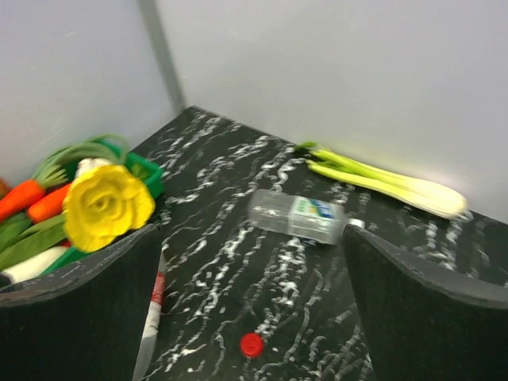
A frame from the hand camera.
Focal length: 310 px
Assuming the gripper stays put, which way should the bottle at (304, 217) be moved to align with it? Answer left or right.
left
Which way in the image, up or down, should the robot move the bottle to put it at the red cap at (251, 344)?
down
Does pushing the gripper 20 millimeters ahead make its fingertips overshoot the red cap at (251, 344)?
No.
